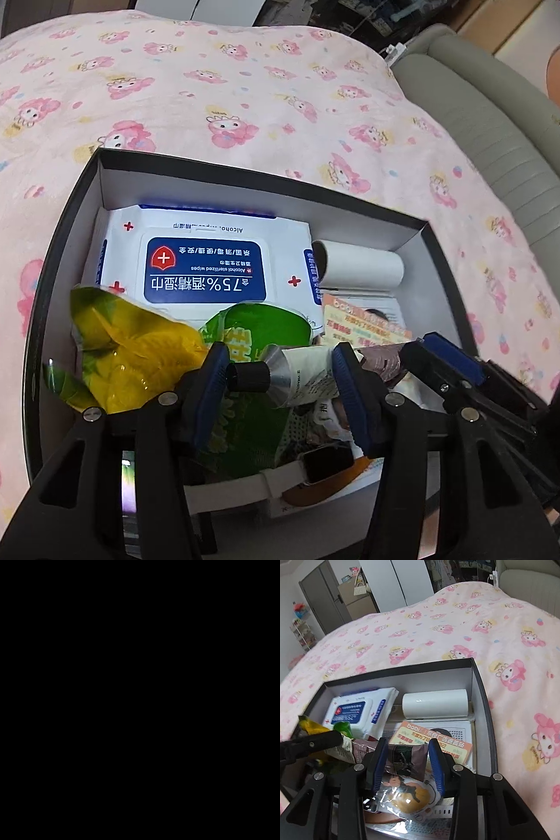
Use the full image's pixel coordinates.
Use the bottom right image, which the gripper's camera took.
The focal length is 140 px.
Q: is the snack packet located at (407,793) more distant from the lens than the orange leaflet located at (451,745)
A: no
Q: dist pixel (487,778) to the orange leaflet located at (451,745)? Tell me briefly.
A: Close to 10.0 centimeters.
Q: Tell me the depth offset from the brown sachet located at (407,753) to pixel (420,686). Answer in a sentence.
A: It's 9.6 centimeters deeper.
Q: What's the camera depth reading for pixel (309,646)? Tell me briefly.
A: Somewhere near 179.0 centimeters.
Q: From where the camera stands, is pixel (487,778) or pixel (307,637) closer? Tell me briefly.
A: Pixel (487,778), it seems.
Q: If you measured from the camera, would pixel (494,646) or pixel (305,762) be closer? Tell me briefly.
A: Pixel (305,762).
